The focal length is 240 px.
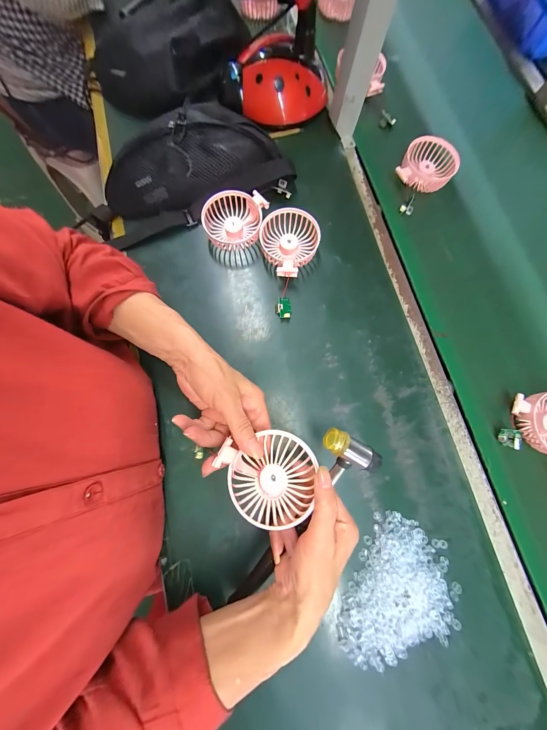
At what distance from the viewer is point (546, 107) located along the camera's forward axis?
468 mm

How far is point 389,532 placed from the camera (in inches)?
12.22

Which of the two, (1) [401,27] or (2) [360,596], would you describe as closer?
(2) [360,596]

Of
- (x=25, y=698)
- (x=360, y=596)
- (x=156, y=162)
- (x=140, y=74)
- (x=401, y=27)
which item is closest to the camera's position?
(x=25, y=698)

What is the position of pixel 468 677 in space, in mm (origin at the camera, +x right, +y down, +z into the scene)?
(228, 366, 286)

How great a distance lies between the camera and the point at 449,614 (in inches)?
11.56

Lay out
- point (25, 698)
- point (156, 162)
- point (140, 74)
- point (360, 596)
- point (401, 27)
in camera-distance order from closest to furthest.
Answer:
point (25, 698) → point (360, 596) → point (156, 162) → point (140, 74) → point (401, 27)

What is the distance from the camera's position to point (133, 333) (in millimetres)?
275

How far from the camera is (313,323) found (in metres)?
0.37

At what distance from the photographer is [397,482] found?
1.073ft

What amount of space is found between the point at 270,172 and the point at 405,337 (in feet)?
1.06

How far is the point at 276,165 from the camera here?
368 mm

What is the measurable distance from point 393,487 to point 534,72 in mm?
846

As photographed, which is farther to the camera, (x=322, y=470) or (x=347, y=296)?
(x=347, y=296)

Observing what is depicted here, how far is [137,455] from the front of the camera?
261 millimetres

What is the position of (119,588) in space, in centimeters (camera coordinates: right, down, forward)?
(-14.5, 21.1, 23.1)

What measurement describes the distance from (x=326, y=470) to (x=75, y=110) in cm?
97.2

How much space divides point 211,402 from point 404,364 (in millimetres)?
282

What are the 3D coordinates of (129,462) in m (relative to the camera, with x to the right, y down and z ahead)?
(-0.146, 0.099, 0.248)

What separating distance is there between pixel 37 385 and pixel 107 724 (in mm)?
261

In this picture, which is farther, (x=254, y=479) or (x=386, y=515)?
(x=386, y=515)

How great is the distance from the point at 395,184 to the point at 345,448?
18.28 inches

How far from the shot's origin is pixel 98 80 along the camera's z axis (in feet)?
1.44
